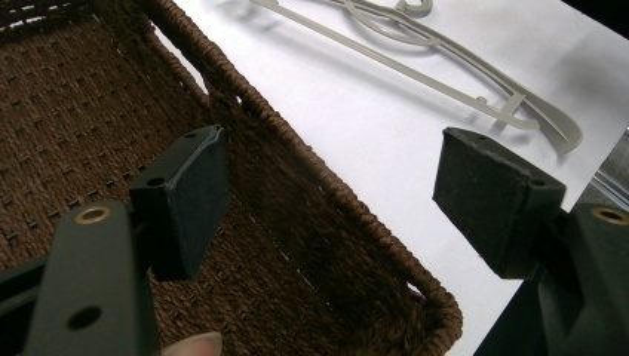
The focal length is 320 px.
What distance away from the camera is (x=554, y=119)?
0.34m

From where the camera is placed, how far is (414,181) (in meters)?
0.27

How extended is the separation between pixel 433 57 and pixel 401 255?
313 millimetres

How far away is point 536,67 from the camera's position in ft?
1.24

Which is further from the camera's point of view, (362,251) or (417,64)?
(417,64)

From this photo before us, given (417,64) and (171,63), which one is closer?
(171,63)

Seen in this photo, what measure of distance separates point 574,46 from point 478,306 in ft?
1.26

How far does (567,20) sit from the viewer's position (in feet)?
1.45

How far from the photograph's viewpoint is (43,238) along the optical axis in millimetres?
200

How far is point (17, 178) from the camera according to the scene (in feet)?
0.71

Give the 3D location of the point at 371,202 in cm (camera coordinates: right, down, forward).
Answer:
(4.5, 1.9, 25.7)

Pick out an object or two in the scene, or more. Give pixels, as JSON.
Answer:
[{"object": "hanger", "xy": [441, 85]}]

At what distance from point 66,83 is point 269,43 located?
7.03 inches

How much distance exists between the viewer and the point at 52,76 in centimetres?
26.0

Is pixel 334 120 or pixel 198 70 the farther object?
pixel 334 120

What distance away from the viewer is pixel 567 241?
70 millimetres

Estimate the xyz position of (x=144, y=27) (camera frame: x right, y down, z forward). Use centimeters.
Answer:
(-11.2, -9.9, 21.0)

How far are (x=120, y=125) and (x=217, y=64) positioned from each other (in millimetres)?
151
